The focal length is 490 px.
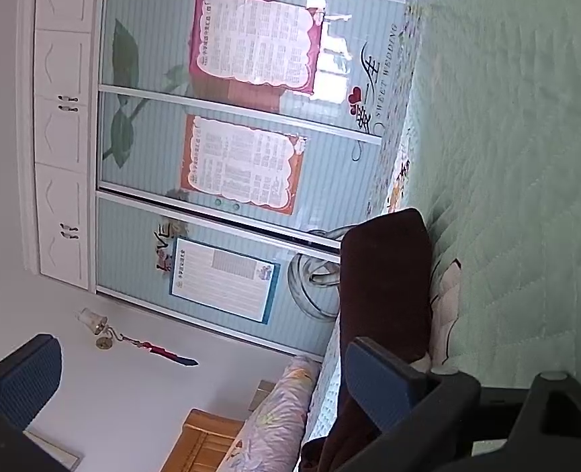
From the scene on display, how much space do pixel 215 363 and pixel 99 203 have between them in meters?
1.19

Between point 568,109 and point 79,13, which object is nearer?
point 568,109

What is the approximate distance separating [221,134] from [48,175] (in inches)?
45.49

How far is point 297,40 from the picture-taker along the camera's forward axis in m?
2.26

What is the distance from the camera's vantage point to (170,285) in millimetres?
3005

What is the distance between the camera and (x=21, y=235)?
116.28 inches

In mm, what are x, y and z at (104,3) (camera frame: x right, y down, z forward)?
(-953, -1248, 2328)

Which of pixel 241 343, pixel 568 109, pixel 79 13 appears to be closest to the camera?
pixel 568 109

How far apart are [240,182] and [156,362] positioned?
112.1cm

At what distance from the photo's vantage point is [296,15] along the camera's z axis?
2.20 meters

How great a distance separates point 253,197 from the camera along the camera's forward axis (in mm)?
2683

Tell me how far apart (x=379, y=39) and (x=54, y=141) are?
192.4 cm

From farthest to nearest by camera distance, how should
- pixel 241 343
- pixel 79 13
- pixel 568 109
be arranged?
pixel 241 343, pixel 79 13, pixel 568 109

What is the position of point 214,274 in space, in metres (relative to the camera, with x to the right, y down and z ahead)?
(-0.442, 0.225, 2.914)

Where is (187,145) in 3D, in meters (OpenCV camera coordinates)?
(-0.549, -0.489, 2.627)

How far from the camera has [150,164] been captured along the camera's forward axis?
106.86 inches

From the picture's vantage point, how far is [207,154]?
262.5cm

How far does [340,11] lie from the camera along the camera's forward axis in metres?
2.15

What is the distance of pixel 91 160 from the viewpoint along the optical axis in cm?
271.6

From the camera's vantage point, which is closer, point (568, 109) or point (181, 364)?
point (568, 109)

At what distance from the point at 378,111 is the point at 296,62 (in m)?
0.45

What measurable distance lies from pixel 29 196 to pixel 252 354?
1.72 metres

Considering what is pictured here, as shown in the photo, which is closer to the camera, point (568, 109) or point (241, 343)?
point (568, 109)
